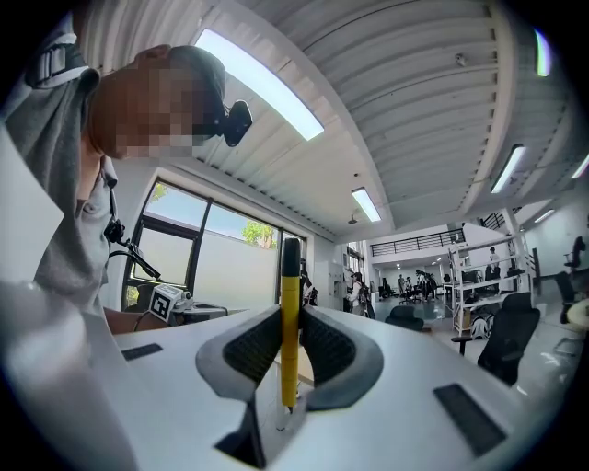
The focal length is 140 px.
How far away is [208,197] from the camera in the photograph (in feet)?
7.027

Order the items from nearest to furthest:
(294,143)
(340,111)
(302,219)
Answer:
(340,111) < (294,143) < (302,219)

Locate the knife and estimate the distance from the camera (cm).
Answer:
(289, 314), 10.0 cm

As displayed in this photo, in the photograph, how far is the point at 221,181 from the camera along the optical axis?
199.7 cm

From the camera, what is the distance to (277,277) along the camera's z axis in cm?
301.4

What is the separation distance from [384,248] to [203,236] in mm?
6360

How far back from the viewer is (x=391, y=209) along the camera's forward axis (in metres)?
2.765

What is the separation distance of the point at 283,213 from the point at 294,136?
1.668m

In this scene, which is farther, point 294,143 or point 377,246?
point 377,246

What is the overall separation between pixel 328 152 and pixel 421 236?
5536 mm

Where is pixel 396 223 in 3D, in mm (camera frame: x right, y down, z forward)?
(2897, -400, 3378)

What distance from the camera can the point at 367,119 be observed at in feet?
3.715

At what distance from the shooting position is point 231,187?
83.54 inches

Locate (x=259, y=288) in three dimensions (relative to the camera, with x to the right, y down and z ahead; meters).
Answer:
(-0.668, 1.040, 2.699)

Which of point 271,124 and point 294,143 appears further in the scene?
point 294,143

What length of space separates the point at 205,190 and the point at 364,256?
226.23 inches

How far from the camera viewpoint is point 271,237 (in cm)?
314.6

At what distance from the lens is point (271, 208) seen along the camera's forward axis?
2732 mm
